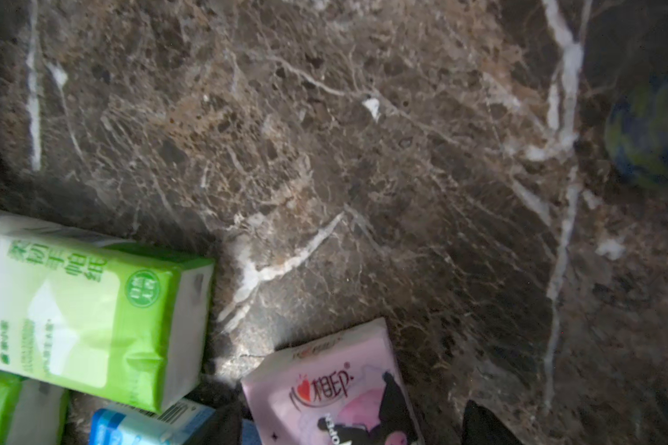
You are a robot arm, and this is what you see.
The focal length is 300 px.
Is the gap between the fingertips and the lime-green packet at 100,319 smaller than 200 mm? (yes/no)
yes
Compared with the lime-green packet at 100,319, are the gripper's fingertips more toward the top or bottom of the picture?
bottom
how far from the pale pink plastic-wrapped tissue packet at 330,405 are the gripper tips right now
0.3 in
